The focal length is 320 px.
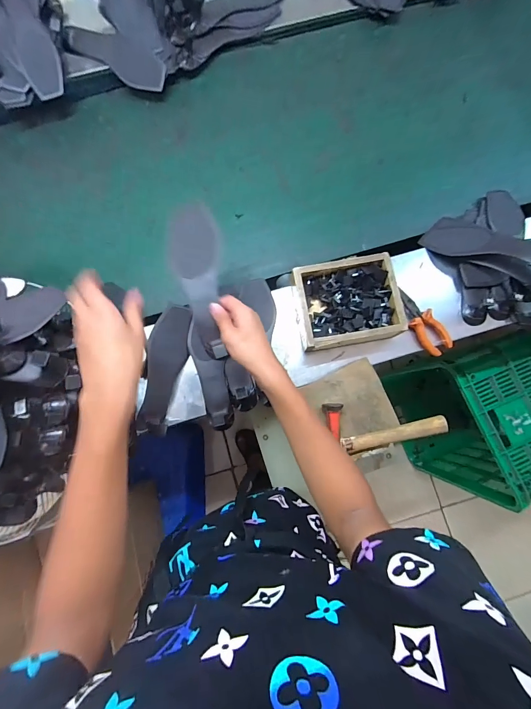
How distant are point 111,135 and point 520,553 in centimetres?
221.0

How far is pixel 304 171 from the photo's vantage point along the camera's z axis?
2.370ft

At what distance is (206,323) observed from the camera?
0.486 m

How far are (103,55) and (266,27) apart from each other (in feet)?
1.214

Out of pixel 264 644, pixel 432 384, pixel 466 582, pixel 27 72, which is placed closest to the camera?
pixel 264 644

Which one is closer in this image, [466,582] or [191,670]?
[191,670]

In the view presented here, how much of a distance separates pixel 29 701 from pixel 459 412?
1.451m

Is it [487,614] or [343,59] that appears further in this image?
[343,59]

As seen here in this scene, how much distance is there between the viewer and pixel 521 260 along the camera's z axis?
21.46 inches

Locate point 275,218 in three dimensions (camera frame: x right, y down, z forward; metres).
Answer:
(0.021, -0.294, 0.686)

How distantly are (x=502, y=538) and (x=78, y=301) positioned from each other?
201.5 cm

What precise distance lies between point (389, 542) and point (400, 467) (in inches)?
48.00

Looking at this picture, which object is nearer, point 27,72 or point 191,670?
point 191,670

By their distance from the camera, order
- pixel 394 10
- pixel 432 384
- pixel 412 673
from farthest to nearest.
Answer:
pixel 432 384 → pixel 394 10 → pixel 412 673

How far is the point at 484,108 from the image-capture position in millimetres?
751

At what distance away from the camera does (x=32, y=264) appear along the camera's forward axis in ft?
1.945

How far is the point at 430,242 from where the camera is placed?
654mm

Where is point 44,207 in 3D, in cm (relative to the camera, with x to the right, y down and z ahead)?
(-46.8, -30.9, 67.2)

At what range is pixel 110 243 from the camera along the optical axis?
66.4 centimetres

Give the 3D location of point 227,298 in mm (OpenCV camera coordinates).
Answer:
(-55, -82, 464)

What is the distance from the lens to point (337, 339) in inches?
21.43

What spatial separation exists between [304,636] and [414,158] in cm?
87.1

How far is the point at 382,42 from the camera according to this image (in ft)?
2.409
